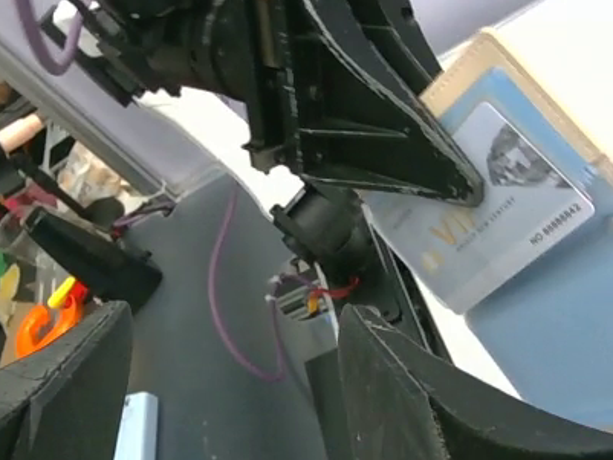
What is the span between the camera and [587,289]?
0.23 meters

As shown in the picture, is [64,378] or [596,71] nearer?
[64,378]

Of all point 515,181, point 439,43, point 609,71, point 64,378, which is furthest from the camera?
point 439,43

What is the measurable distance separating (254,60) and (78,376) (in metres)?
0.19

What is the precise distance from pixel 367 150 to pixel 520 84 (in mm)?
71

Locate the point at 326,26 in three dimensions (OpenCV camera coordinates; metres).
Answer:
(0.007, -0.078, 0.234)

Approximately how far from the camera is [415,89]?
251mm

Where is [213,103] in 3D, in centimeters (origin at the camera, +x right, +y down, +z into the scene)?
(-9.4, -12.7, 59.7)

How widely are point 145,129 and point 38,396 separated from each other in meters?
0.80

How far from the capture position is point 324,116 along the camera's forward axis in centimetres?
26.8

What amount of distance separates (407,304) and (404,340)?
21.74 inches

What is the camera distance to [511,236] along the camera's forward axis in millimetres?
236

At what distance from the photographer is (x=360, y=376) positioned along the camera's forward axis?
4.57 inches

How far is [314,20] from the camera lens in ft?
0.76

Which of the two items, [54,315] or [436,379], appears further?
[54,315]

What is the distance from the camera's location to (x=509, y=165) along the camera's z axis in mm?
224

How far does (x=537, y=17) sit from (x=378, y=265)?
379 millimetres

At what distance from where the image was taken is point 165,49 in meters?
0.32

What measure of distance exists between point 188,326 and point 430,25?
517 millimetres

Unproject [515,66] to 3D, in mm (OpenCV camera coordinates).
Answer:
(70, -55, 210)

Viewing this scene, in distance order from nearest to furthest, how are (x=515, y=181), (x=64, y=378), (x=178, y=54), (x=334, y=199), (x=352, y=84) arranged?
(x=64, y=378) → (x=515, y=181) → (x=352, y=84) → (x=178, y=54) → (x=334, y=199)

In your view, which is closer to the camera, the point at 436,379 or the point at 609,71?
the point at 436,379

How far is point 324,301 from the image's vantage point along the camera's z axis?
2.333ft
